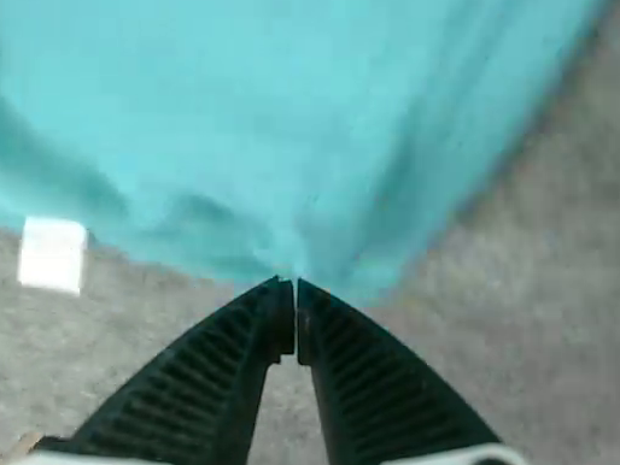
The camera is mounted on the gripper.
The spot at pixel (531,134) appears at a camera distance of 13 cm.
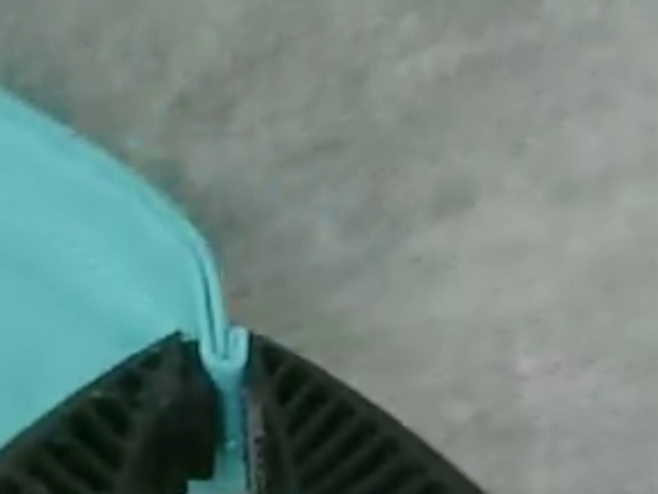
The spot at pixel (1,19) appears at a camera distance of 15 cm.
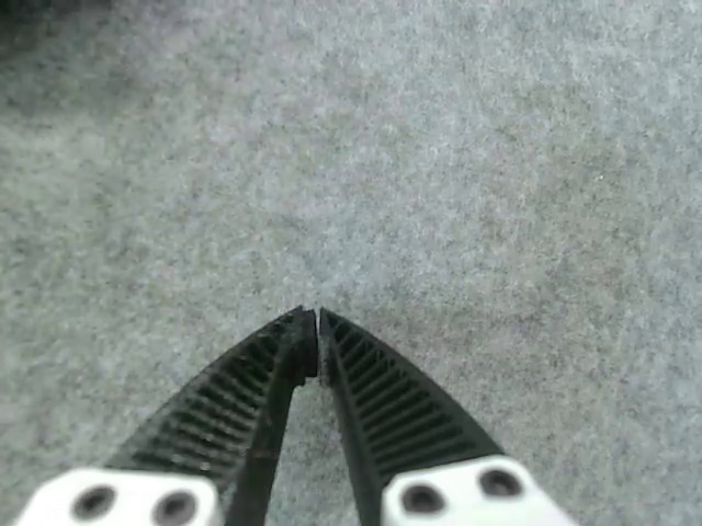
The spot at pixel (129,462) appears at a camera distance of 8 cm.
